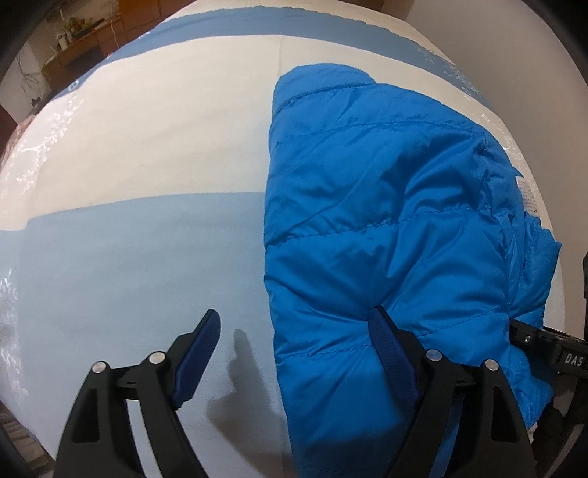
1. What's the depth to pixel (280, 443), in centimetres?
11.6 centimetres.
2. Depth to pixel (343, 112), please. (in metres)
0.120 metres.
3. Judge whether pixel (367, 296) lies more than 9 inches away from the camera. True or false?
False.
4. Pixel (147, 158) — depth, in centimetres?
15.9 centimetres.
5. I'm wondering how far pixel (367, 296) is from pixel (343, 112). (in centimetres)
10.8 centimetres.
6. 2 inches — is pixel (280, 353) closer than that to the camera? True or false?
False.
